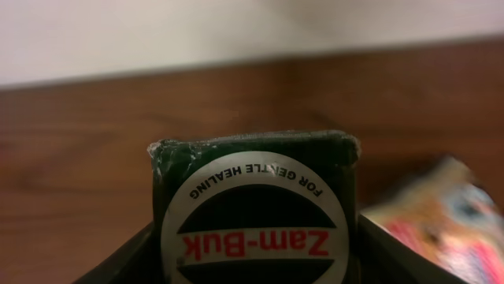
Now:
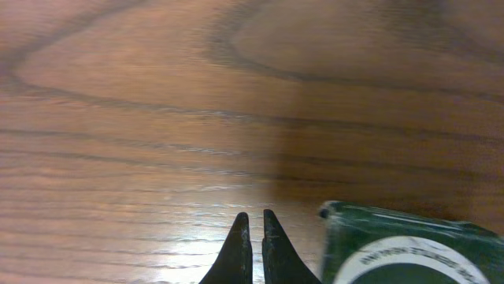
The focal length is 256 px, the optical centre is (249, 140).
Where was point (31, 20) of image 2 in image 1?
[57, 150]
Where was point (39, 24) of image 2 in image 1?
[62, 152]
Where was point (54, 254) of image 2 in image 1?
out of view
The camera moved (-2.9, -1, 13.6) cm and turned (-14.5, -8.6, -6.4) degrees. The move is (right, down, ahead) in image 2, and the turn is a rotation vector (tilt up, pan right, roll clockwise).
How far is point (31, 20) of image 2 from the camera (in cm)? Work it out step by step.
Match in image 1: (57, 150)
Lens distortion: small
Corrected for the turn = (57, 150) rotated by (14.5, 8.6, 6.4) degrees = (110, 68)
Parallax in x = 110 - 31 = 79 px
Pixels from centre = 110 - 249 = -139 px
Depth = (focal length × move right - pixels from centre × move ahead) / parallax = (256 × (-2.9) - (-139) × 13.6) / 79 = (-742.4 - (-1890.4)) / 79 = 1148 / 79 = 14.5 cm
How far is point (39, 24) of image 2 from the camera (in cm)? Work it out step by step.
Match in image 1: (62, 152)
Lens distortion: small
Corrected for the turn = (62, 152) rotated by (14.5, 8.6, 6.4) degrees = (115, 71)
Parallax in x = 115 - 39 = 76 px
Pixels from centre = 115 - 249 = -134 px
Depth = (focal length × move right - pixels from centre × move ahead) / parallax = (256 × (-2.9) - (-134) × 13.6) / 76 = (-742.4 - (-1822.4)) / 76 = 1080 / 76 = 14.2 cm
